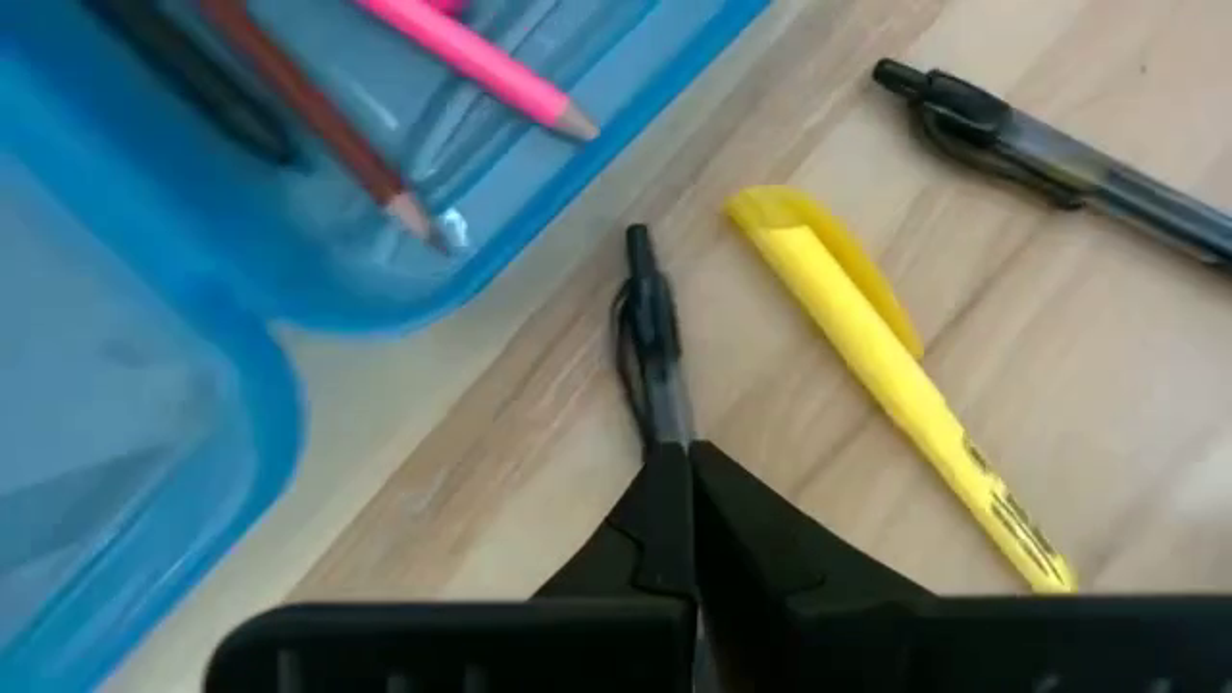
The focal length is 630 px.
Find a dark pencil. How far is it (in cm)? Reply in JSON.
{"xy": [168, 49], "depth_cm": 12.0}
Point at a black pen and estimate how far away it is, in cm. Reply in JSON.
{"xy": [976, 128], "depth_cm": 12.9}
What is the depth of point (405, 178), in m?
0.129
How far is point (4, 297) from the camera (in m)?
0.127
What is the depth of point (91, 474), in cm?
13.0
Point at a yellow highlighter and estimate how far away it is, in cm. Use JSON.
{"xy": [811, 251], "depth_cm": 12.7}
